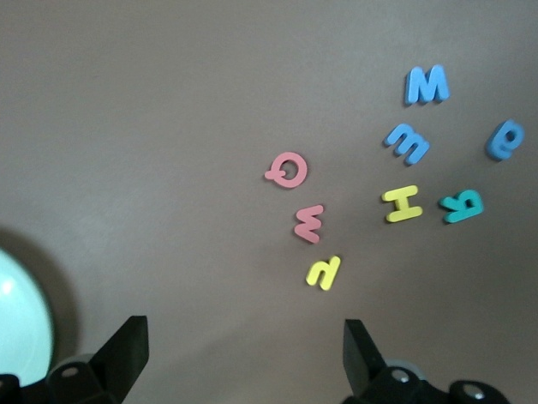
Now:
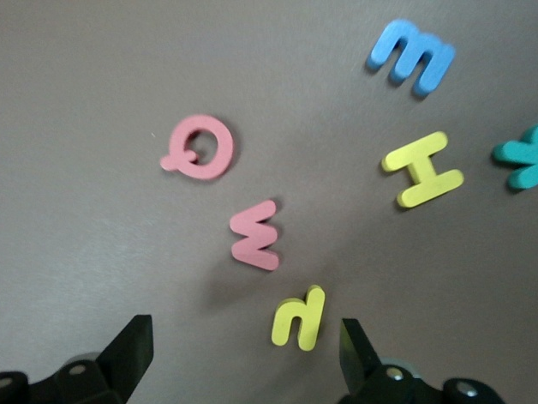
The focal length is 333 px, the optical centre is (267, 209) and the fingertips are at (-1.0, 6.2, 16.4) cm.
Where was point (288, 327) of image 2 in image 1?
[317, 275]
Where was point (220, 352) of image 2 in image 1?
[276, 284]
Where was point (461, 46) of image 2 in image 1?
[433, 144]
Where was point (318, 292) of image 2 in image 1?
[336, 259]
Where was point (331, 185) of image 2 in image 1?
[353, 203]
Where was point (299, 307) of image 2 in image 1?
[325, 265]
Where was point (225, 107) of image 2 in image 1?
[305, 150]
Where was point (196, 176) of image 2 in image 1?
[283, 184]
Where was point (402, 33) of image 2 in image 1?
[405, 130]
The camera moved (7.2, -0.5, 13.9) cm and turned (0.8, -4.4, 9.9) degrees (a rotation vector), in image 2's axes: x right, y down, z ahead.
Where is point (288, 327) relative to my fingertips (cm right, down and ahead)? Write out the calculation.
Same point in image 1: (317, 275)
Lens distortion: small
Corrected for the turn = (317, 275) rotated by (-0.8, 4.4, -9.9) degrees = (355, 269)
Shift in x = 355 - 288 = 67 px
Pixels from centre = 355 - 267 = 88 px
Depth = (focal length * move right - pixels from centre * move ahead) / shift = (333 * 7.2 - 88 * 13.9) / 67 = (2397.6 - 1223.2) / 67 = 1174.4 / 67 = 17.5 cm
Right of the camera = (x - centre x) * depth / focal length = (288 - 267) * 17.5 / 333 = 1.1 cm
Down from the camera = (y - centre y) * depth / focal length = (327 - 209) * 17.5 / 333 = 6.2 cm
Offset = (right, down, depth) - fingertips = (1.1, 6.2, 17.5) - (-1.0, 6.2, 16.4) = (2.1, 0.0, 1.1) cm
Would closing now pinch that exact spot? maybe
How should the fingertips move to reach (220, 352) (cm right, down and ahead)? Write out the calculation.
Same point in image 1: (276, 284)
Lens distortion: small
Corrected for the turn = (276, 284) rotated by (-0.8, 4.4, -9.9) degrees = (315, 284)
Shift in x = 315 - 220 = 95 px
Pixels from centre = 315 - 267 = 48 px
Depth = (focal length * move right - pixels from centre * move ahead) / shift = (333 * 7.2 - 48 * 13.9) / 95 = (2397.6 - 667.2) / 95 = 1730.4 / 95 = 18.2 cm
Right of the camera = (x - centre x) * depth / focal length = (220 - 267) * 18.2 / 333 = -2.6 cm
Down from the camera = (y - centre y) * depth / focal length = (352 - 209) * 18.2 / 333 = 7.8 cm
Offset = (right, down, depth) - fingertips = (-2.6, 7.8, 18.2) - (-1.0, 6.2, 16.4) = (-1.6, 1.6, 1.8) cm
Would closing now pinch that exact spot? no
